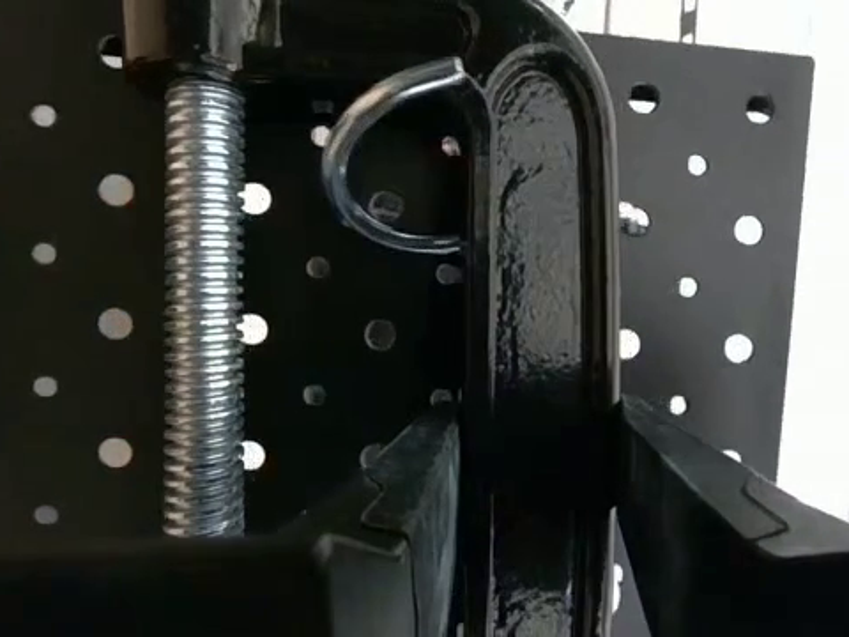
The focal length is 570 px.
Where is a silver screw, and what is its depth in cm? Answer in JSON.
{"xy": [202, 510], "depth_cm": 9.2}
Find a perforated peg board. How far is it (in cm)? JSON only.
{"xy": [38, 377], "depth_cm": 11.6}
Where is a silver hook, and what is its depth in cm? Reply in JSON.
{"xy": [434, 76], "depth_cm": 9.5}
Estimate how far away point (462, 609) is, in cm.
9.6
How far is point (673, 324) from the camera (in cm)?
12.7
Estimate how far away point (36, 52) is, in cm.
11.2
